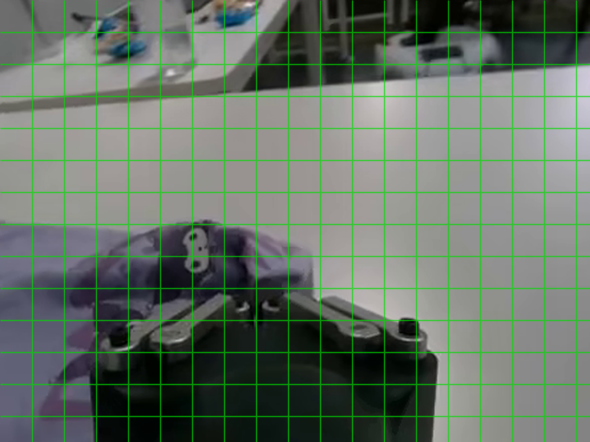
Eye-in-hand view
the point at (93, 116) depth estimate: 0.60 m
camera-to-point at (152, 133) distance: 0.52 m
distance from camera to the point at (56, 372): 0.26 m
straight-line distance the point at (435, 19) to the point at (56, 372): 2.27 m
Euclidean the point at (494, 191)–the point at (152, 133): 0.38 m
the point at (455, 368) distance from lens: 0.23 m
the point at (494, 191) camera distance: 0.34 m
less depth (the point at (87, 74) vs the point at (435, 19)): the point at (87, 74)
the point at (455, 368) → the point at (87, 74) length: 0.80 m
